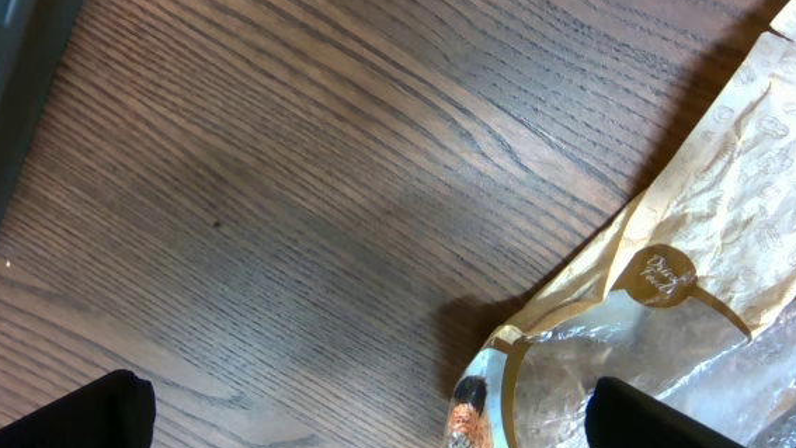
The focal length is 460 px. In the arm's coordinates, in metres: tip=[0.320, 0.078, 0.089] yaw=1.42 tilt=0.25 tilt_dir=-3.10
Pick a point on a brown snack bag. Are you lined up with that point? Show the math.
Brown snack bag: pixel (674, 312)
Where the gripper would land: (375, 268)
Offset right in the picture ≈ 0.106 m
Offset up in the picture ≈ -0.005 m
Picture right, in the arm's axes = (cos(yaw), sin(yaw)) = (cos(1.42), sin(1.42)) = (0.150, 0.989)
Picture up, in the arm's axes = (-sin(yaw), cos(yaw)) = (-0.989, 0.150)
Move = offset right × picture right + offset up × picture up = 0.106 × (0.150, 0.989) + (-0.005) × (-0.989, 0.150) = (0.021, 0.104) m
Goal = tip + move = (0.320, 0.078) + (0.021, 0.104) = (0.341, 0.182) m
Distance to move = √(0.021² + 0.104²) = 0.106 m
Lined up (within 0.02 m)? 0.106 ≥ 0.02, so no
